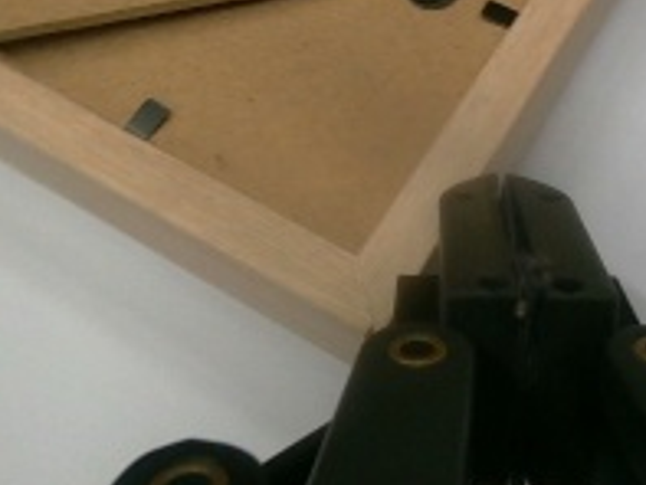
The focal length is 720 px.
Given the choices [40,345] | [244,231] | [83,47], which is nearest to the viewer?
[244,231]

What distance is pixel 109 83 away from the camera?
0.354ft

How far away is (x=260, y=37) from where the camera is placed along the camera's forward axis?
4.41 inches

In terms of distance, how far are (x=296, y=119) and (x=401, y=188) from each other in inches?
0.73

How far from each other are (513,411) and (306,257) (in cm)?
3.2

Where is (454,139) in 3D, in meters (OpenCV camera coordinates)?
(0.018, -0.014, 0.095)

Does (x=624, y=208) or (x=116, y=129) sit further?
(x=624, y=208)

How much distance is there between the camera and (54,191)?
0.477 feet

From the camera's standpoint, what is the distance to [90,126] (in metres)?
0.100

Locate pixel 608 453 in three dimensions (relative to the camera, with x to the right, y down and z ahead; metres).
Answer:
(0.029, 0.021, 0.069)

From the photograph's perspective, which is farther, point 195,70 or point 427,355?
point 195,70

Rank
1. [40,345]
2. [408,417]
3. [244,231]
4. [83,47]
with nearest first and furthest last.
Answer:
[408,417] → [244,231] → [83,47] → [40,345]

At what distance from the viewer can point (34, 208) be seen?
0.145 meters

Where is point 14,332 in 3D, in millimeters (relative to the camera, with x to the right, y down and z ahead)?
(-53, 15, 134)

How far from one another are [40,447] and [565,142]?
0.357 ft

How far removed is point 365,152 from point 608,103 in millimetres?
70

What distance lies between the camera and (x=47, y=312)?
135mm

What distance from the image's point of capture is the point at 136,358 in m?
0.130

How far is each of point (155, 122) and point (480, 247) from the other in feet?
0.167

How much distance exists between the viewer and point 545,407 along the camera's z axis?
7.2cm

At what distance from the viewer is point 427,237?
0.295ft

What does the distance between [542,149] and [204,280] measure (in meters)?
0.070

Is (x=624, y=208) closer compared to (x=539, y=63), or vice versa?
(x=539, y=63)
